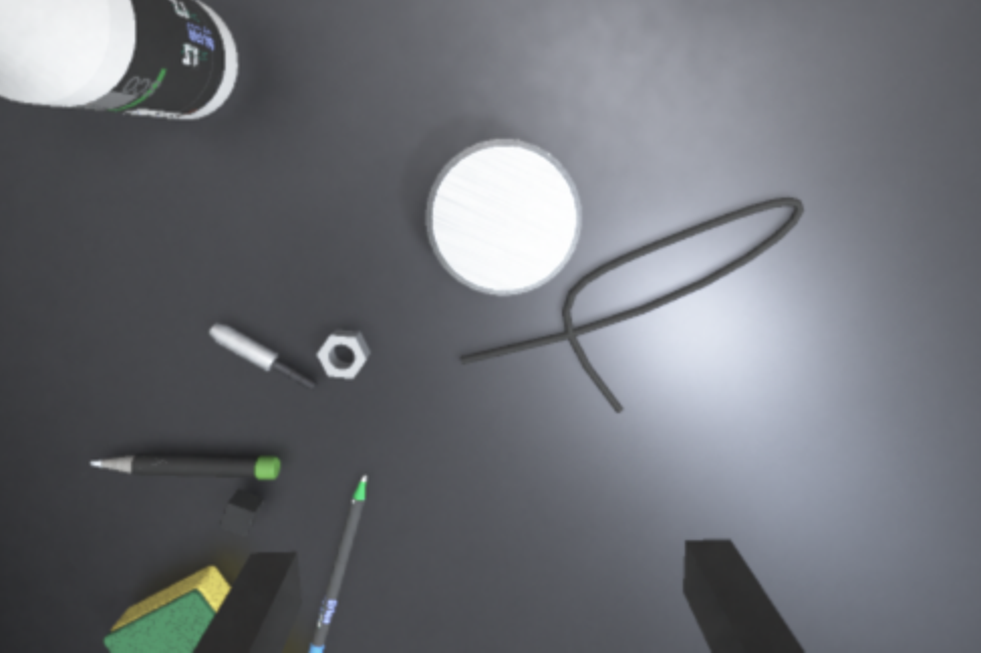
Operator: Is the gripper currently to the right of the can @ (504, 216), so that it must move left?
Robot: Nope.
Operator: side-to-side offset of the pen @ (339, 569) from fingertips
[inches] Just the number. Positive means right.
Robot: -3.8
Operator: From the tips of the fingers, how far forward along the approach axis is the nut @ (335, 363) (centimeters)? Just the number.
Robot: 27.3
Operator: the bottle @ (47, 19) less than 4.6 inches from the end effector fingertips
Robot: Nope.
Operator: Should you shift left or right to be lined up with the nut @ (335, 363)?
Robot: left
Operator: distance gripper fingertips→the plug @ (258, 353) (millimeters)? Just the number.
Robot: 308
